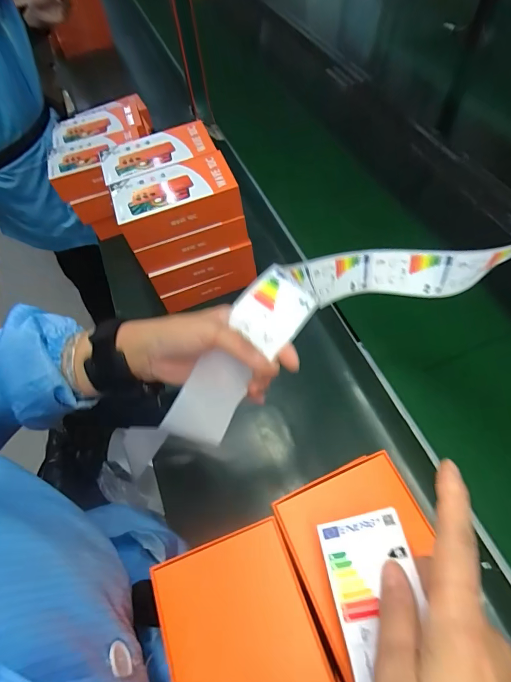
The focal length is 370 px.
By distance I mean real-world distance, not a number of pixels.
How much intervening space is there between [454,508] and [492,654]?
56 mm

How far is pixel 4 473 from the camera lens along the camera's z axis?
0.796 feet

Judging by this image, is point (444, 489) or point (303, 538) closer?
point (444, 489)

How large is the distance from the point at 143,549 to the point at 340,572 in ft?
0.840

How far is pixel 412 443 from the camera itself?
560 millimetres

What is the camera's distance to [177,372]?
304mm

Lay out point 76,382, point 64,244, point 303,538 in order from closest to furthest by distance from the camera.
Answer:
point 303,538, point 76,382, point 64,244

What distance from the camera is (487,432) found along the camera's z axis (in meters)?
0.620

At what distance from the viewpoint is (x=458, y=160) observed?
3.011ft

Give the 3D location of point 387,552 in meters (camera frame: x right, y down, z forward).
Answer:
(0.076, 0.122, 0.214)

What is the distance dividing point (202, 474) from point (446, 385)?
434mm

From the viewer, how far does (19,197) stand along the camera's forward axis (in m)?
0.943

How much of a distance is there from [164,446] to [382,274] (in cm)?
41.2

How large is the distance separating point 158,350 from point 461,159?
96.6 cm

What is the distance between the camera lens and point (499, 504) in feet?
1.935

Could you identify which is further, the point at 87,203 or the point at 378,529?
the point at 87,203

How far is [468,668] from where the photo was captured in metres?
0.146

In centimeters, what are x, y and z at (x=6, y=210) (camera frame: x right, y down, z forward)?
(-67.2, -35.3, 99.5)

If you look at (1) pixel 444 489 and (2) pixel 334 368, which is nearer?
(1) pixel 444 489

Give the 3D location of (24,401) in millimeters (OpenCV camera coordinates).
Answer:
(-186, 49, 296)

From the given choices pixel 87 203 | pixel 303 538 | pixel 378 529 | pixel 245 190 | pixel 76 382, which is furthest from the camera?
pixel 245 190

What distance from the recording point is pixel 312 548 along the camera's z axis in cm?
26.6

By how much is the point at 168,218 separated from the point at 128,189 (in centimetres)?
8.1
